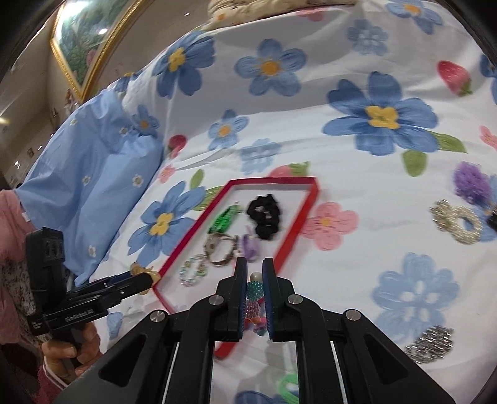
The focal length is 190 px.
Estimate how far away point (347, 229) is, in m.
0.231
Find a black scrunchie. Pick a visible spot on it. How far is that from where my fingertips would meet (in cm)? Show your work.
Where the fingertips would meet: pixel (254, 265), depth ≈ 12.9 cm
Black scrunchie: pixel (263, 211), depth ≈ 31.4 cm
Forward = object depth - fingertip depth = 31.4 - 12.9 = 18.5 cm
Right of the fingertips ≈ 1.6 cm
Down from the fingertips ≈ -4.0 cm
Distance = √(forward² + right² + down²) = √(18.5² + 1.6² + (-4.0)²) = 19.0 cm
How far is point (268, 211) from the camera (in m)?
0.303
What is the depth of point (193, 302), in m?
0.269
